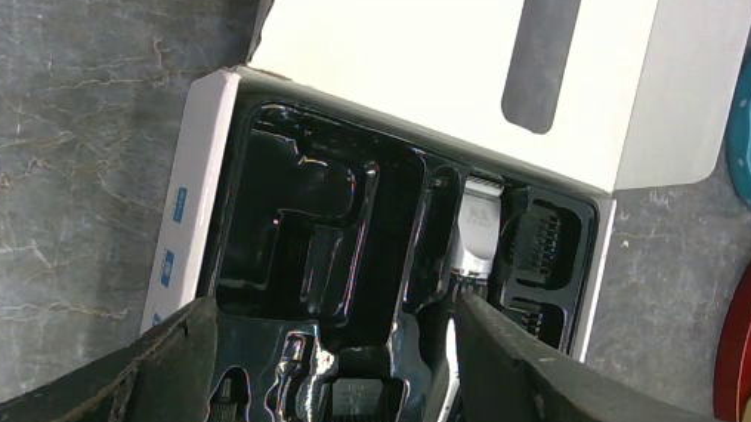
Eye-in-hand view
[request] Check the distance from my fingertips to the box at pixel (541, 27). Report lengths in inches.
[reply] 9.5 in
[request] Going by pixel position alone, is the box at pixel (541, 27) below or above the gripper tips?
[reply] above
